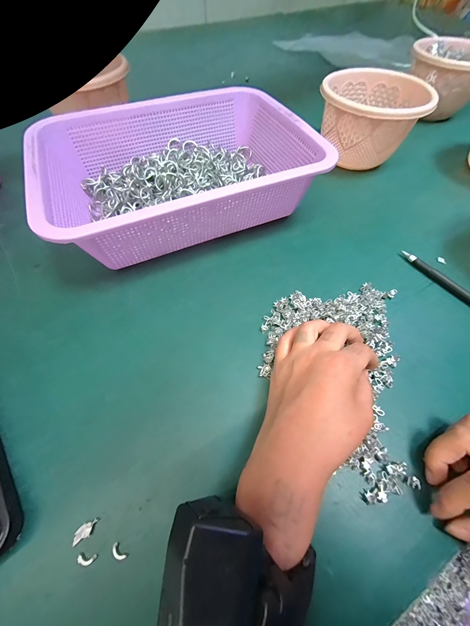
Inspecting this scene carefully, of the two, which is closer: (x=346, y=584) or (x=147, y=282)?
(x=346, y=584)

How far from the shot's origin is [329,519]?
6.51 inches

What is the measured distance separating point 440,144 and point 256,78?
0.47 m

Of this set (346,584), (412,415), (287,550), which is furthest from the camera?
(412,415)

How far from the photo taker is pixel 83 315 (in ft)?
0.79

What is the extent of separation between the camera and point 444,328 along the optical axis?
242mm

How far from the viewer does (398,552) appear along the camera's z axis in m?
0.16

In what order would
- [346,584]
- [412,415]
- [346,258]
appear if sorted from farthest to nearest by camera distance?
[346,258]
[412,415]
[346,584]

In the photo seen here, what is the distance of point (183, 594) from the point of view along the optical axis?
8.2cm

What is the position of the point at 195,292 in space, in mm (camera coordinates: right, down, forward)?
(-43, -23, 255)

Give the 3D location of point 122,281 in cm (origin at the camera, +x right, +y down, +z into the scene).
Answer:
(-12.5, -3.5, 26.0)

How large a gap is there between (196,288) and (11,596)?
0.25 meters

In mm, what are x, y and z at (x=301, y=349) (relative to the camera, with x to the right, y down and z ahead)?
(51, 28, 178)

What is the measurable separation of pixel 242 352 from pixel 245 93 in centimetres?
35.1

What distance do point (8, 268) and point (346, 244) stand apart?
40.3 cm

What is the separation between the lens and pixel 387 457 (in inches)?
6.95

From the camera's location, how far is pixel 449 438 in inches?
6.44

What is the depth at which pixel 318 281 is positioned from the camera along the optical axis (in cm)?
26.8

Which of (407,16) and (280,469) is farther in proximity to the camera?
(407,16)

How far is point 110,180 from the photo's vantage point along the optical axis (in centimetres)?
31.2

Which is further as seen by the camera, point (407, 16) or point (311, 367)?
point (407, 16)

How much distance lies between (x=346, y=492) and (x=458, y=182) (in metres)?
0.46

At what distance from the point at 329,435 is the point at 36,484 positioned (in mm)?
209
